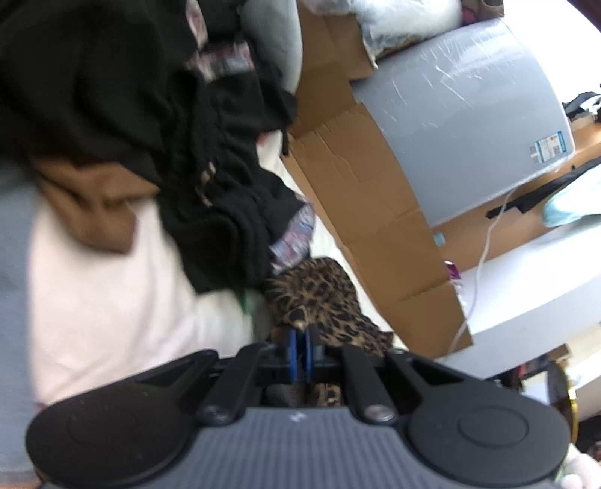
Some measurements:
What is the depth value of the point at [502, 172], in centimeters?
58.8 cm
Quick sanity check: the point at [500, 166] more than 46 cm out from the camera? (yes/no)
yes
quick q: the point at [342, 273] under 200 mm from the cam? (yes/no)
no
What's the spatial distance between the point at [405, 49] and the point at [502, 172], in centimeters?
42.6 cm
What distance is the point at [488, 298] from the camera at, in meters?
0.790 m
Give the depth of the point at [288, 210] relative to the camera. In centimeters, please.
33.1 cm
